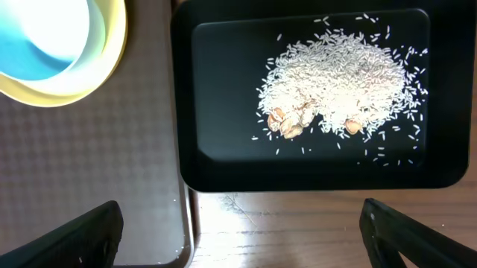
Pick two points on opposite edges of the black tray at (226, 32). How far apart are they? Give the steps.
Actual span ≈ 28.5 cm
Edge pixels: (176, 95), (471, 95)
Apparent span = 471 - 176 = 295 px
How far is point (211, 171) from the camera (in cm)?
27.7
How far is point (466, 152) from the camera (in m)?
0.229
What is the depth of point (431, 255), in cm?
6.1
